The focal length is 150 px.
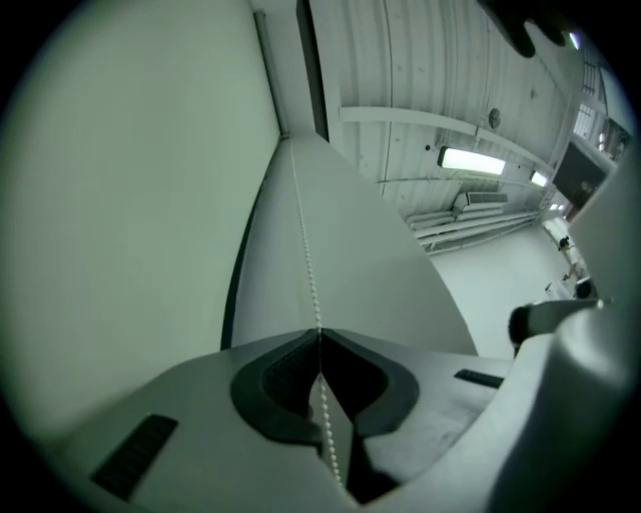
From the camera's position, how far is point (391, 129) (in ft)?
3.390

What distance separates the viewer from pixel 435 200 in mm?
1696

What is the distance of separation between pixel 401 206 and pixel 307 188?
5.948ft

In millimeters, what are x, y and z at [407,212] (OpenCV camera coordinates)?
(1152, -560, 1811)

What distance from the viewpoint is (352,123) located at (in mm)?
983

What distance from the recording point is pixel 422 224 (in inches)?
68.53

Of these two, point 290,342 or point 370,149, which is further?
point 370,149

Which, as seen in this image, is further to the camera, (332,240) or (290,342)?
(332,240)

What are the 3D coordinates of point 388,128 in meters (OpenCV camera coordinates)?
(0.591, -1.105, 1.027)

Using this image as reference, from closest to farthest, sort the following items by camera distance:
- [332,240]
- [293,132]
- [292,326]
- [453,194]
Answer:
[292,326]
[332,240]
[293,132]
[453,194]

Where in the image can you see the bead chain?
(305,245)

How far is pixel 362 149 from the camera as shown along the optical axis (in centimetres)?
116.2

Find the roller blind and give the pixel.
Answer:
(121, 221)

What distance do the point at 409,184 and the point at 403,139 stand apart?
1.738 ft

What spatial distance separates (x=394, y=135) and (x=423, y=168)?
21.57 inches

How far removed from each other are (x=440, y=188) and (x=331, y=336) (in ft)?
7.551

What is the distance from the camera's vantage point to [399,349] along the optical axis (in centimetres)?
6.8

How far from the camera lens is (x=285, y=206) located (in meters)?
0.283

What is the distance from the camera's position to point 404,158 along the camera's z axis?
1251 mm
